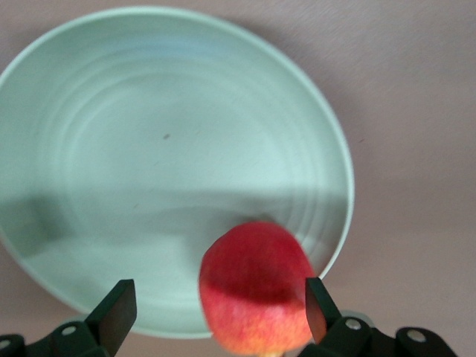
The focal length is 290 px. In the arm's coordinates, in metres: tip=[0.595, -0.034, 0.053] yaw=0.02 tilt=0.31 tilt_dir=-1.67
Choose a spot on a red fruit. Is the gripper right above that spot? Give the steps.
Red fruit: at (256, 287)
Going straight down, the gripper lands at: (221, 283)
Error right in the picture ≈ 0.020 m
Error up in the picture ≈ 0.002 m
Picture right, in the arm's axes = (cos(yaw), sin(yaw)) = (cos(0.02), sin(0.02)) = (1.000, 0.020)
Picture up, in the arm's axes = (-sin(yaw), cos(yaw)) = (-0.020, 1.000)
Move = error right × picture right + error up × picture up = 0.020 × (1.000, 0.020) + 0.002 × (-0.020, 1.000) = (0.020, 0.002) m
Goal = tip + move = (0.595, -0.034) + (0.020, 0.002) = (0.615, -0.032) m
Length of the move = √(0.020² + 0.002²) = 0.02010 m
Lined up (within 0.02 m)? 0.02010 ≥ 0.02, so no
